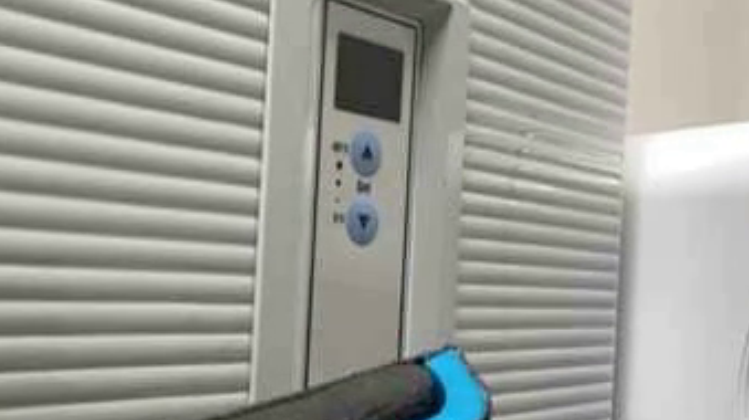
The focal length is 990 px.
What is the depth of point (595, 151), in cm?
33.6
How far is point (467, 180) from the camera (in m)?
0.288
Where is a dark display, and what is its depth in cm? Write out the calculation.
Location: (365, 69)
Opposite edges: (366, 114), (371, 43)
Span in pixels = √((371 − 366)² + (114 − 43)²) = 71 px
True span ≈ 1.8 cm
Depth = focal length × true span / span in pixels = 990 × 1.8 / 71 = 25.1 cm
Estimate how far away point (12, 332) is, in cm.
19.2
